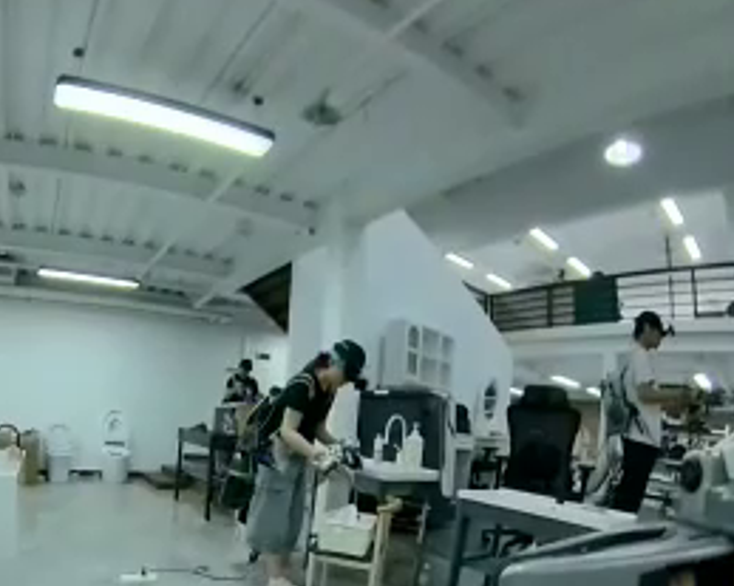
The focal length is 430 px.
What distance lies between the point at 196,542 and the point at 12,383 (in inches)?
123.49

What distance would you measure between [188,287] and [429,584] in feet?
14.22

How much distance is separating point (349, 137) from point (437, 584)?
2874mm

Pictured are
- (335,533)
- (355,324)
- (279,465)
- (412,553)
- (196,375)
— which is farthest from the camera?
(196,375)

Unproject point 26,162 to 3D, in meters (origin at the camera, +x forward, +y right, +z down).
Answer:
(2.433, -2.153, -1.095)

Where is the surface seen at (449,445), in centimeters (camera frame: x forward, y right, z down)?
(315.9, 64.5, 107.0)

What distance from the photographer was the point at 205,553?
244.7 centimetres

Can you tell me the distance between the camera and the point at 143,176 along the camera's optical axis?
2.98 m

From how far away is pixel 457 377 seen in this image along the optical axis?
17.224ft

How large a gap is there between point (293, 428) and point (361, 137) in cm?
195.8

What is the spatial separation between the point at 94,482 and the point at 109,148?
382.7 centimetres

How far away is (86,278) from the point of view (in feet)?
13.90

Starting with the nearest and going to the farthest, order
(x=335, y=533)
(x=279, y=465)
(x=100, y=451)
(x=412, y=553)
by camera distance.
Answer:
1. (x=335, y=533)
2. (x=279, y=465)
3. (x=412, y=553)
4. (x=100, y=451)

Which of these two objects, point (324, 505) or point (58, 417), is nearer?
point (324, 505)

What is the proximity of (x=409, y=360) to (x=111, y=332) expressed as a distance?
350.2 cm

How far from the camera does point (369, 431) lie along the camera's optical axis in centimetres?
305.0

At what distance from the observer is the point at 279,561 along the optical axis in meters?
2.11

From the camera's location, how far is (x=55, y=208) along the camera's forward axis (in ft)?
11.08

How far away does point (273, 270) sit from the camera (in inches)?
182.67

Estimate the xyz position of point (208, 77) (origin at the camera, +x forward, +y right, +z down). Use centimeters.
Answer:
(237.1, -77.9, -125.9)

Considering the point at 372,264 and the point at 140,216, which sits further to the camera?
the point at 372,264

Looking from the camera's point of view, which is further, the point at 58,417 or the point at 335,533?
the point at 58,417

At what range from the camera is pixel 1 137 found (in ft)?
7.70
